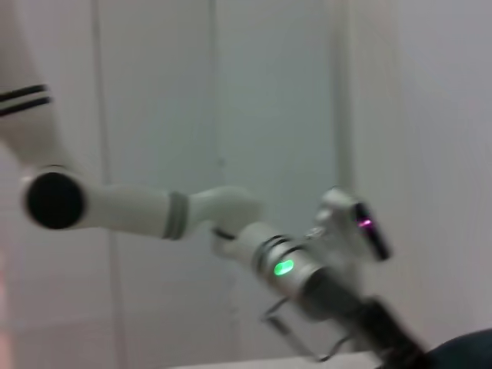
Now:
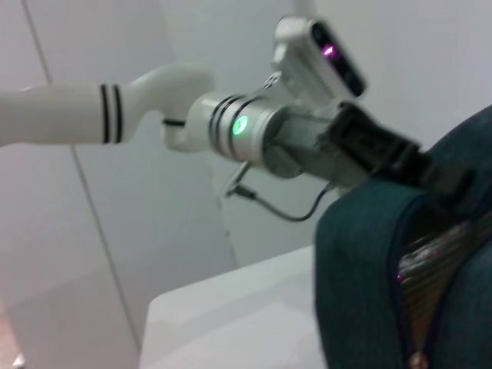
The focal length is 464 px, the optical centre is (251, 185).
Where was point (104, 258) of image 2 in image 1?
[110, 305]
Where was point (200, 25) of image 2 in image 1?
[255, 118]
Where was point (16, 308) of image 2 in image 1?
[15, 332]
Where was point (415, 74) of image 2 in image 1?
[440, 218]
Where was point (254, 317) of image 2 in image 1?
out of view
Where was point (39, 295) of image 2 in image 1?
[40, 325]
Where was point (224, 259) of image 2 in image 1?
[222, 334]
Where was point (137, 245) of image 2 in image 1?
[145, 300]
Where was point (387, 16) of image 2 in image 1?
[424, 160]
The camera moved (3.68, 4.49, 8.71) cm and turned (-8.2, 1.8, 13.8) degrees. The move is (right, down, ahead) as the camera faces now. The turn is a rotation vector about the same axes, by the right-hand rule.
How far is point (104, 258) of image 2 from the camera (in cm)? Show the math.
Match in image 1: (110, 305)
Lens distortion: small
Corrected for the turn = (110, 305) rotated by (8.2, -1.8, -13.8) degrees = (123, 268)
Parallax in x = 123 - 104 = 19 px
Pixels from centre = 123 - 251 = -128 px
Depth = (focal length · move right - pixels from centre · move ahead) / parallax = (464 · 3.68 - (-128) · 8.71) / 19 = (1707.52 - (-1114.88)) / 19 = 2822.4 / 19 = 148.5 cm
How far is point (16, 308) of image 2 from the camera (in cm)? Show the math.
Match in image 1: (15, 332)
Lens distortion: small
Corrected for the turn = (15, 332) rotated by (8.2, -1.8, -13.8) degrees = (40, 315)
Parallax in x = 40 - 16 = 24 px
Pixels from centre = 40 - 251 = -211 px
Depth = (focal length · move right - pixels from centre · move ahead) / parallax = (464 · 3.68 - (-211) · 8.71) / 24 = (1707.52 - (-1837.81)) / 24 = 3545.33 / 24 = 147.7 cm
